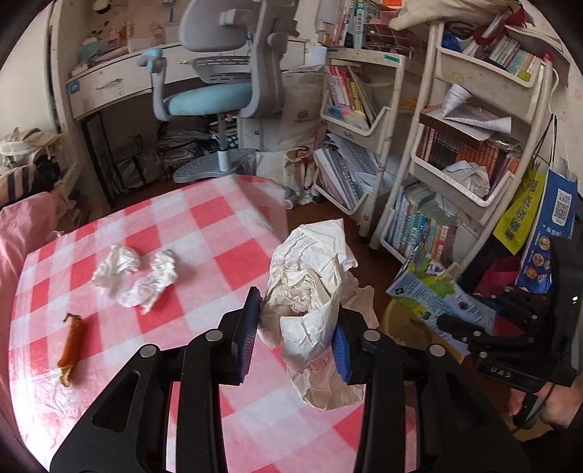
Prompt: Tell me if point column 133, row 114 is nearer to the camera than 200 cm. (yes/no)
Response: yes

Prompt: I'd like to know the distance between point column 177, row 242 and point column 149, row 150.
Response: 116.0 cm

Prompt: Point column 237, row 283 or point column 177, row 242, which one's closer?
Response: point column 237, row 283

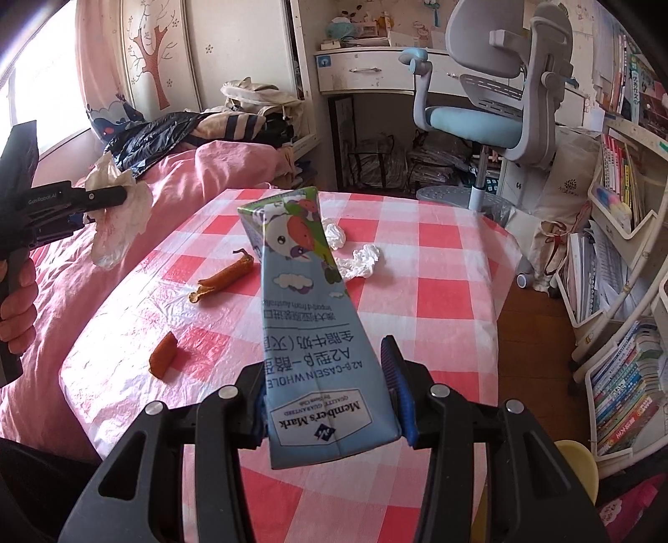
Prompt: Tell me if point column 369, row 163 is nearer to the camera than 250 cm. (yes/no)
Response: yes

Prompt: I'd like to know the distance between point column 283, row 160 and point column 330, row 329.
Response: 72.4 cm

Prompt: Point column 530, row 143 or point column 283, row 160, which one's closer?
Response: point column 530, row 143

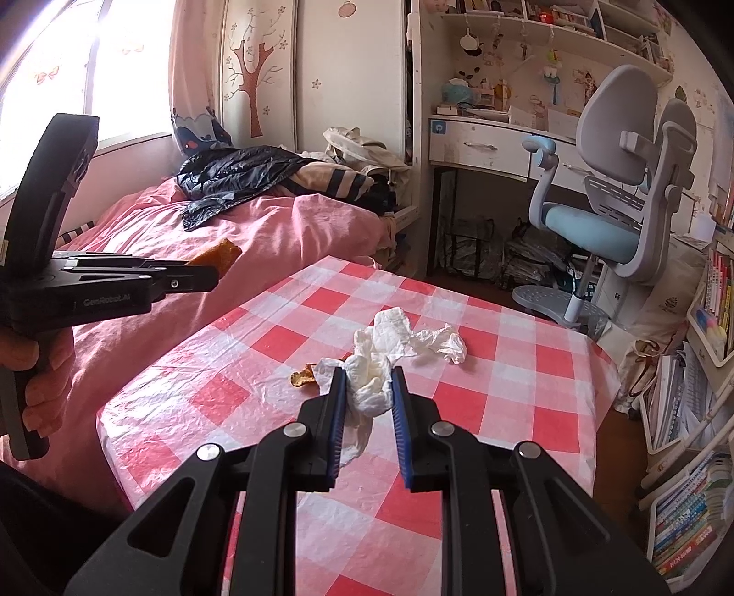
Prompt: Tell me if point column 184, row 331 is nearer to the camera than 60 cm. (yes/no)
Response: yes

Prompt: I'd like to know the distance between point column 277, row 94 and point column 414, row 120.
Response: 74.5 cm

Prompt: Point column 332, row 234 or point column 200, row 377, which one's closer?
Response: point column 200, row 377

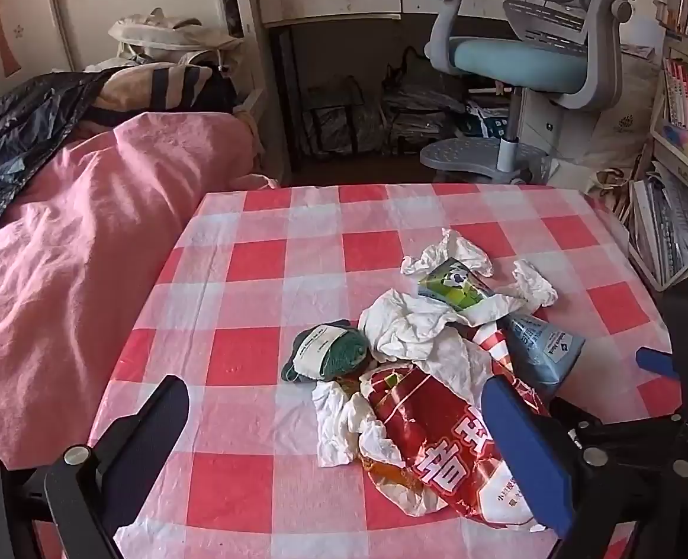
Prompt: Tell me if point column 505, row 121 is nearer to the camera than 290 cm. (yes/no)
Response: yes

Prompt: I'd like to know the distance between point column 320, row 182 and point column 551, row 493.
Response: 129.6 cm

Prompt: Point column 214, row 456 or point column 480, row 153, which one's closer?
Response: point column 214, row 456

